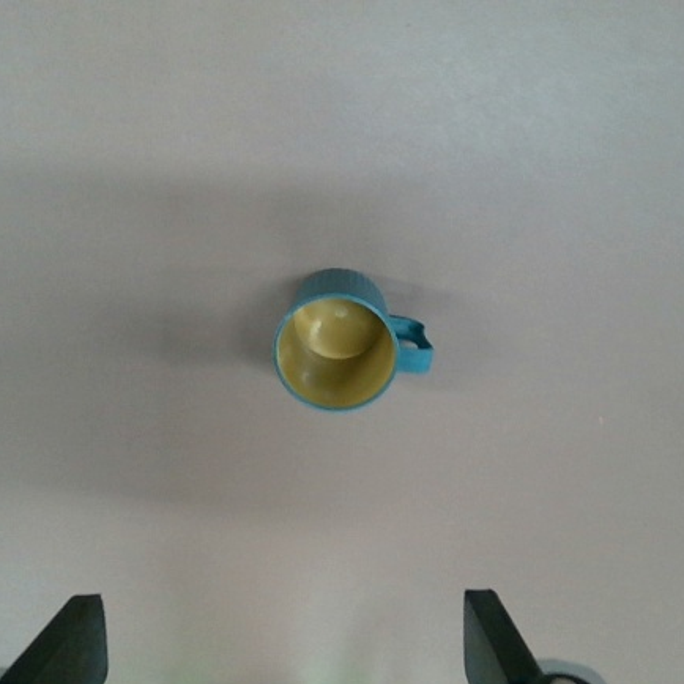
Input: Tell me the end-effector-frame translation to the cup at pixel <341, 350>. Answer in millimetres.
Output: 27 right, 45 up, 335 forward
